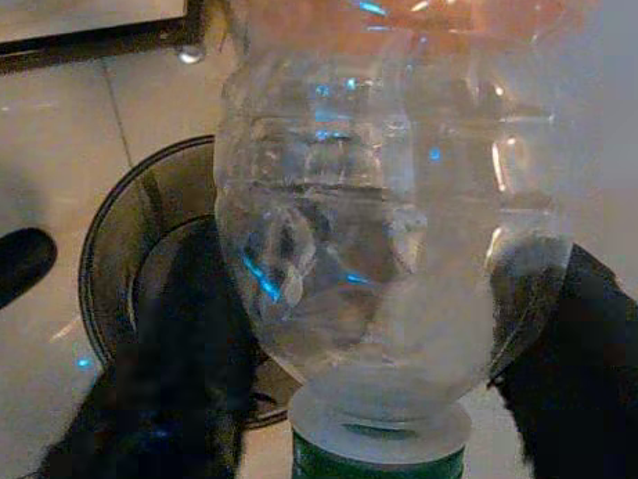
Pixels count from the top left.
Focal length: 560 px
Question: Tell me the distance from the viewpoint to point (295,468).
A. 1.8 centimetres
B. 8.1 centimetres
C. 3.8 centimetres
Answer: B

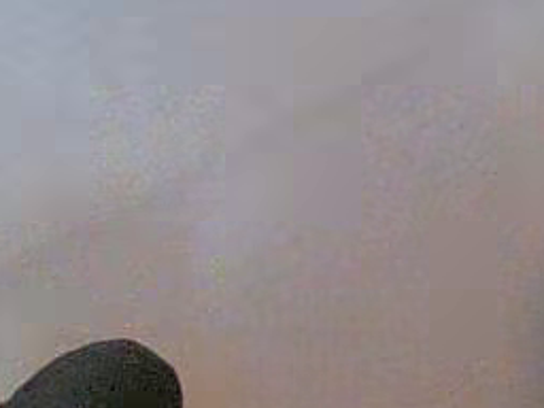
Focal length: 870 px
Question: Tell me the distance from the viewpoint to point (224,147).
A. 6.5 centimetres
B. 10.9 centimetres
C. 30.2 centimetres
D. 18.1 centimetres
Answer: C

